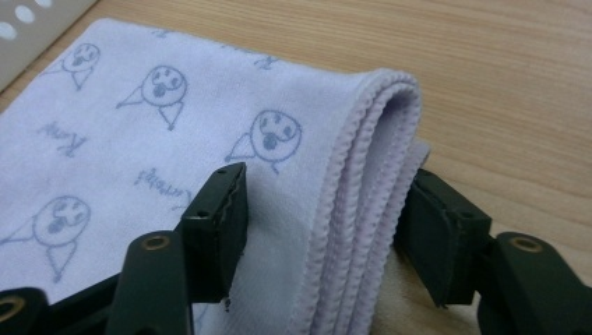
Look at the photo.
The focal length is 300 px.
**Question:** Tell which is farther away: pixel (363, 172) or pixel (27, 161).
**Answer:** pixel (27, 161)

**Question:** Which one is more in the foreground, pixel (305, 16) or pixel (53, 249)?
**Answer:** pixel (53, 249)

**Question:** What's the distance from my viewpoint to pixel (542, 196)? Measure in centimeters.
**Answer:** 10.3 cm

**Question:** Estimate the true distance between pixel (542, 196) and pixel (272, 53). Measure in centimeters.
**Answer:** 13.1 cm

